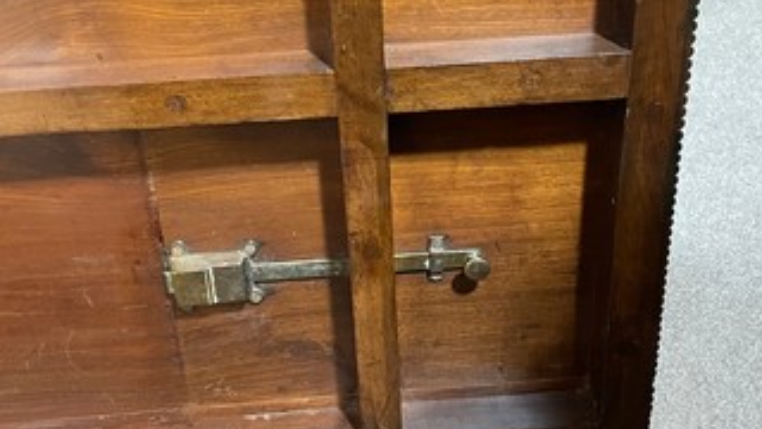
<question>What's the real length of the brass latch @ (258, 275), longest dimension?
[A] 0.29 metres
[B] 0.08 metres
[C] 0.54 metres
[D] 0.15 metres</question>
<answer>A</answer>
